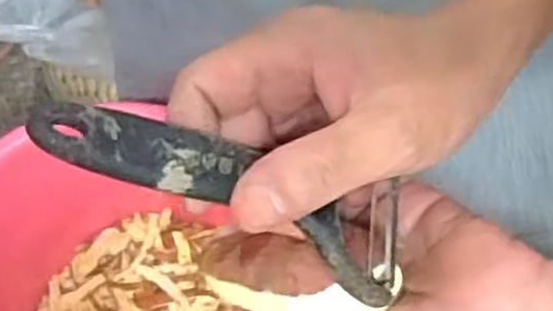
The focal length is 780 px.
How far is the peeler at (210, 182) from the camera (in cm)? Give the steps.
Endpoints: (34, 108), (392, 277)
Physical size ≈ 13.8 cm
Size in the image = sqrt((392 - 34)^2 + (277 - 108)^2) = 396 px
Distance from the camera = focal length * physical size / size in the image = 780 * 13.8 / 396 = 27.2 cm
